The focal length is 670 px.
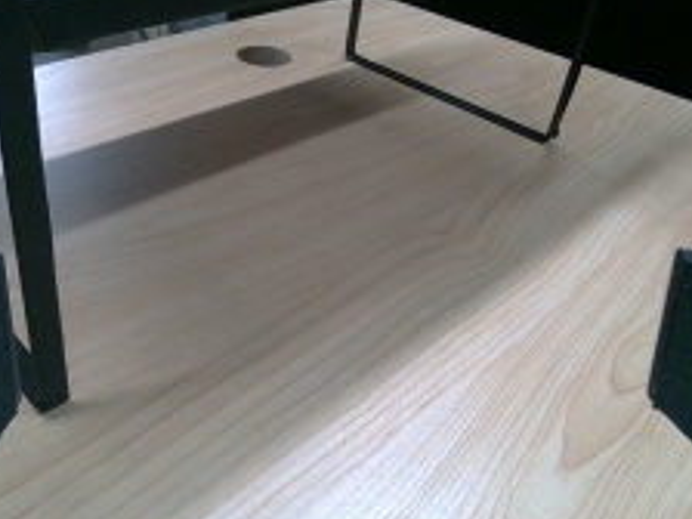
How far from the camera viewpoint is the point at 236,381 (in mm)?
336

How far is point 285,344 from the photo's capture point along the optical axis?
14.33 inches

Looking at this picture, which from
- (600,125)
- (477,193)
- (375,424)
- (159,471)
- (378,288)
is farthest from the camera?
(600,125)

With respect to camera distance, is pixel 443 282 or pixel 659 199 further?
pixel 659 199

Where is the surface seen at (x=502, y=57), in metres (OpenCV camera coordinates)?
(0.177, -0.235, 0.795)

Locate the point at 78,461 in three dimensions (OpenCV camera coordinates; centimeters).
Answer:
(-11.7, 8.9, 28.3)

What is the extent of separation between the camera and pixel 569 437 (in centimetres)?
34.6

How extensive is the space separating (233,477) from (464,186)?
0.32 m

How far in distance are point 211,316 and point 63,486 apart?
0.414 feet

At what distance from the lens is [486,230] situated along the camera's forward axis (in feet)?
1.60

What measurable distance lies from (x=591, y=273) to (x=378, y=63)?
0.37 m

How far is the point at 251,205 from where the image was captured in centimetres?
46.9

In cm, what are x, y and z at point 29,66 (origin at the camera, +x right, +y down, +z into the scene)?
(-10.4, -6.4, 20.6)

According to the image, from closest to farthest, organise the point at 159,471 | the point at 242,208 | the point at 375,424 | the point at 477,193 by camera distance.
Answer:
the point at 159,471 → the point at 375,424 → the point at 242,208 → the point at 477,193

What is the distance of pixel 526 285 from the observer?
44.2 centimetres

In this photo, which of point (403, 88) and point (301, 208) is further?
point (403, 88)

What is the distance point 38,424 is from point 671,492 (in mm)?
292

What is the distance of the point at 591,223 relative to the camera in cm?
51.6

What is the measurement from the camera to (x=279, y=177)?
0.50 metres

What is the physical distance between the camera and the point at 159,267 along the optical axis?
0.40m

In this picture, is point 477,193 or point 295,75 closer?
point 477,193

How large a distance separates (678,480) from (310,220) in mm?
254

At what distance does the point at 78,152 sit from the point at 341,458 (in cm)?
32.2
